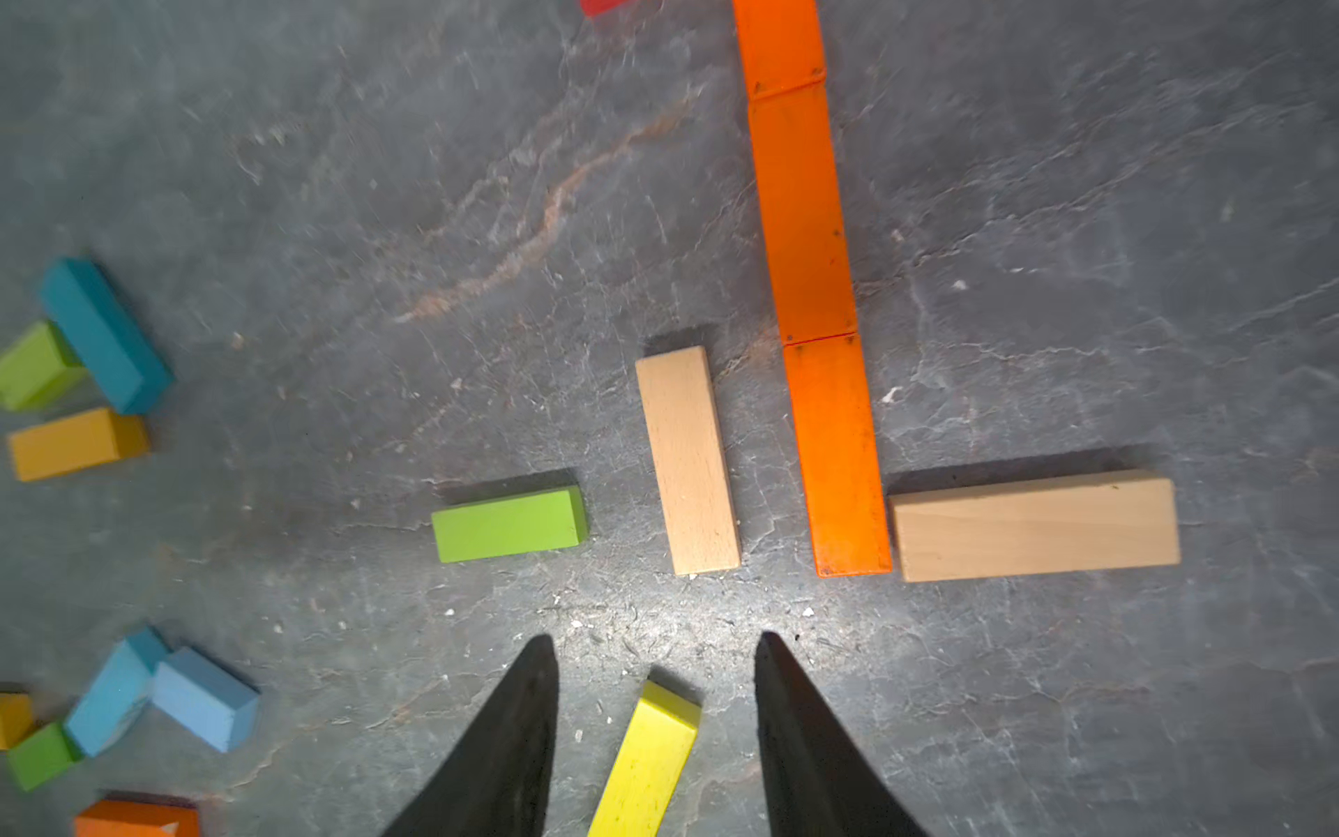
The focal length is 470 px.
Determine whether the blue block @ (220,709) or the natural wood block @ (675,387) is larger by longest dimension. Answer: Looks like the natural wood block.
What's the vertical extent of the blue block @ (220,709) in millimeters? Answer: It's 16 millimeters tall.
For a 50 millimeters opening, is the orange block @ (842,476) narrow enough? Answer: Yes
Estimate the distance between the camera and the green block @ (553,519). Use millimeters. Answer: About 221 millimeters.
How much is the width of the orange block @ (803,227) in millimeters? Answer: It's about 30 millimeters across.
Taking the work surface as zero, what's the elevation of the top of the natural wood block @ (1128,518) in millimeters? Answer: Its top is 16 millimeters up.
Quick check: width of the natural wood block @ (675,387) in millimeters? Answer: It measures about 30 millimeters.
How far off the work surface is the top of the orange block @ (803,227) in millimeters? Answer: Its top is 15 millimeters up.
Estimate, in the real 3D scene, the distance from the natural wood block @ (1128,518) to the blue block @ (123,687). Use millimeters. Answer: It's about 534 millimeters.
